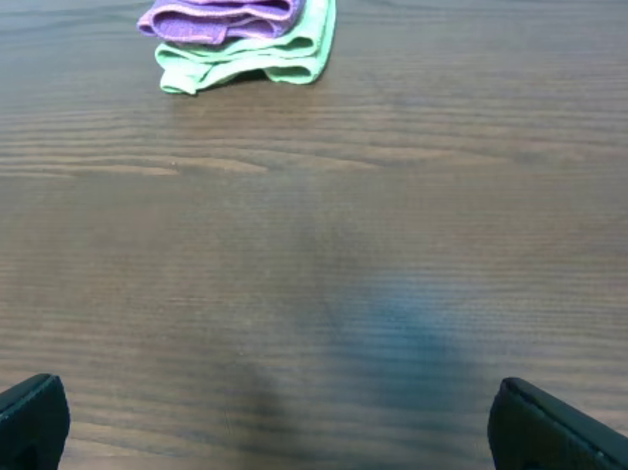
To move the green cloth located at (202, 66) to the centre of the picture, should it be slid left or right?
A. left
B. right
B
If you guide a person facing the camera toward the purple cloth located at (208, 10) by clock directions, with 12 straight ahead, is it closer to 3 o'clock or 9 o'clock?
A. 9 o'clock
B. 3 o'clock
B
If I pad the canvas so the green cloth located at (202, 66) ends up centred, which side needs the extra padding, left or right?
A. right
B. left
B
